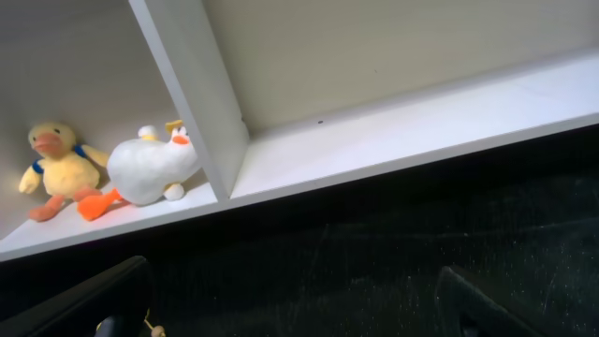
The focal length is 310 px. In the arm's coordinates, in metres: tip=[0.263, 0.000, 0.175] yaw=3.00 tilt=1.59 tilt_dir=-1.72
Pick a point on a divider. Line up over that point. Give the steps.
Divider: pixel (191, 94)
Where the gripper would land: below the image
Offset right in the image ~ -0.101 m
Offset up in the image ~ 0.217 m
Image right, in the arm's axes = (cos(yaw), sin(yaw)) = (cos(3.00), sin(3.00)) = (-0.990, 0.141)
Image up, in the arm's axes = (-sin(yaw), cos(yaw)) = (-0.141, -0.990)
Move = offset right * image right + offset up * image up = -0.101 * (-0.990, 0.141) + 0.217 * (-0.141, -0.990) = (0.069, -0.229) m
Goal = tip + move = (0.263, 0.000) + (0.069, -0.229) = (0.332, -0.229) m
Distance to move = sqrt(0.069**2 + (-0.229)**2) = 0.239 m
Lined up before the move (within 0.02 m)? 0.239 >= 0.02, so no
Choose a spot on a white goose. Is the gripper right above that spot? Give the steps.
White goose: pixel (149, 168)
Where the gripper would land: below the image
Offset right in the image ~ -0.179 m
Offset up in the image ~ 0.217 m
Image right, in the arm's axes = (cos(yaw), sin(yaw)) = (cos(3.00), sin(3.00)) = (-0.990, 0.141)
Image up, in the arm's axes = (-sin(yaw), cos(yaw)) = (-0.141, -0.990)
Move = offset right * image right + offset up * image up = -0.179 * (-0.990, 0.141) + 0.217 * (-0.141, -0.990) = (0.147, -0.240) m
Goal = tip + move = (0.263, 0.000) + (0.147, -0.240) = (0.410, -0.240) m
Distance to move = sqrt(0.147**2 + (-0.240)**2) = 0.281 m
Lined up (within 0.02 m)? 0.281 >= 0.02, so no
